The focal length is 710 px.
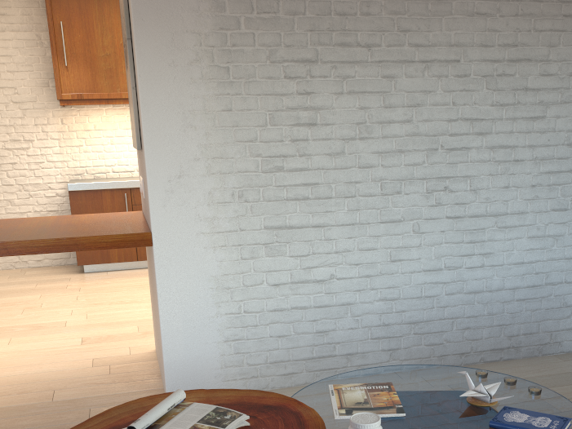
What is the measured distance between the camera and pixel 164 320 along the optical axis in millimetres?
3681

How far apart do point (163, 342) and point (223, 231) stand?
664 millimetres

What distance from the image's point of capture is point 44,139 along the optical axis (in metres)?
7.72

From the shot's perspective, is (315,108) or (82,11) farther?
(82,11)

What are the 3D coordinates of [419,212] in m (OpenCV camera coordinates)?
(0.74, -0.01, 3.95)

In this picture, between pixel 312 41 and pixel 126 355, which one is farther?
pixel 126 355

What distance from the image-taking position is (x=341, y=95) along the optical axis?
3.77m

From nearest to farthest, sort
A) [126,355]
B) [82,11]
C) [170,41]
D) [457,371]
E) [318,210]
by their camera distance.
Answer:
[457,371], [170,41], [318,210], [126,355], [82,11]

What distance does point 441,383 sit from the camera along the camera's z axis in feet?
8.95

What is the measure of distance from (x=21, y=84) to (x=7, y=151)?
0.69 meters

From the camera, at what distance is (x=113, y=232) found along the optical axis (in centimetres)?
364

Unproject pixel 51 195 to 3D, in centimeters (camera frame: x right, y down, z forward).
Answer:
(-249, -19, 778)

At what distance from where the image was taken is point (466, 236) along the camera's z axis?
159 inches

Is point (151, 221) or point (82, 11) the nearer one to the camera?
point (151, 221)

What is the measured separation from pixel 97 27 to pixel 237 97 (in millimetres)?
4179

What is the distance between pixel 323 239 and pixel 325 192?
245mm

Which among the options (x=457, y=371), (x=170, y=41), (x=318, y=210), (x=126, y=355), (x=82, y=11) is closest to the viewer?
(x=457, y=371)

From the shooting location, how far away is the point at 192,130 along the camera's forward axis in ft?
11.9

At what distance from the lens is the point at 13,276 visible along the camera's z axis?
735 centimetres

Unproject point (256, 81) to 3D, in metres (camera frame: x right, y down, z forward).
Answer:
(-0.14, -0.64, 3.67)

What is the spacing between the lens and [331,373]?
3934mm

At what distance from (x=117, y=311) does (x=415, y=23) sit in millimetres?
3312

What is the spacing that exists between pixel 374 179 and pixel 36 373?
2.35 meters
